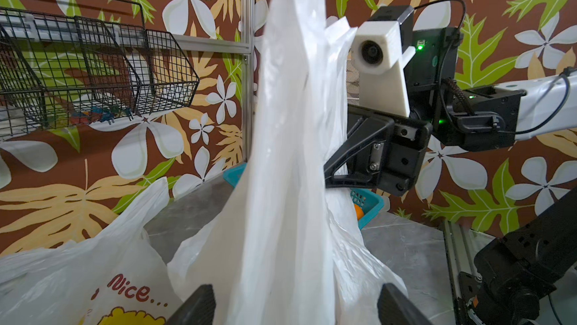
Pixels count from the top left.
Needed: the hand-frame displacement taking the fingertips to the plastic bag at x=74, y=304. Left by 28.2 centimeters, down by 18.2 centimeters, forward by 12.0 centimeters
